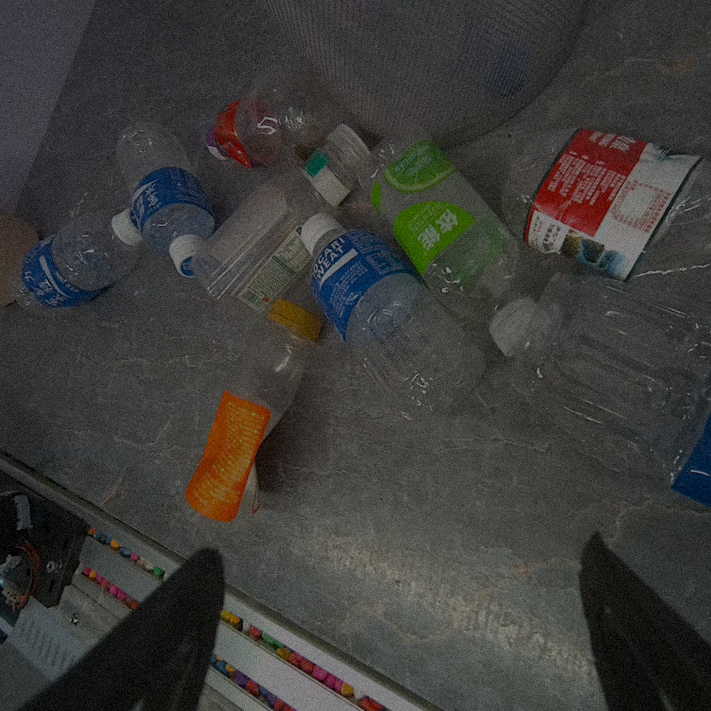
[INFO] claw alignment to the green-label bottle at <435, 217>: Right 2.4 centimetres / up 3.0 centimetres.
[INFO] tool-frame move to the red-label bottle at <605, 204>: Right 11.2 centimetres / up 4.3 centimetres / forward 16.7 centimetres.
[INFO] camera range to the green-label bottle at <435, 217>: 25.8 centimetres.
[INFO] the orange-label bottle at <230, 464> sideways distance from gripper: Left 11.0 centimetres.
